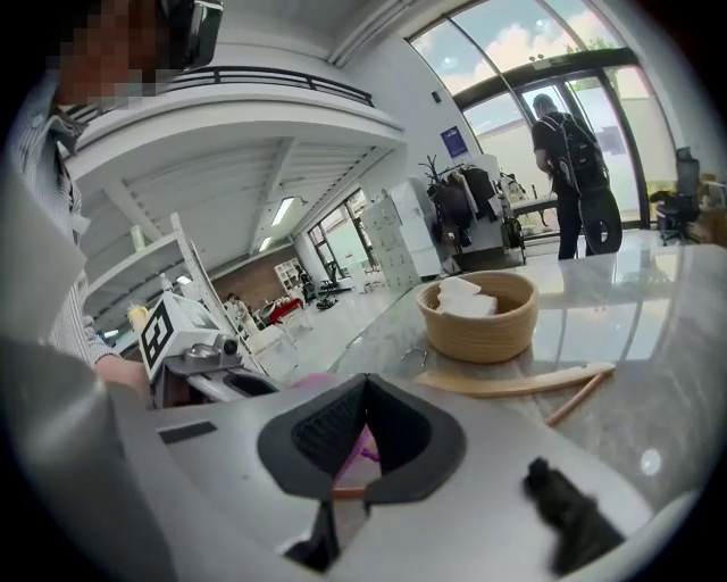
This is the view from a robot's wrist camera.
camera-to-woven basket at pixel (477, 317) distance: 0.20 meters
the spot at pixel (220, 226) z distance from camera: 2.85 meters
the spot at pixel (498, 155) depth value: 1.93 meters
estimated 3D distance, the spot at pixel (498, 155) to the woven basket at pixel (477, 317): 3.46 meters
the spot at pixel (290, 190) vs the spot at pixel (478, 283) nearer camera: the spot at pixel (478, 283)
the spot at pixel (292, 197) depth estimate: 2.77 meters
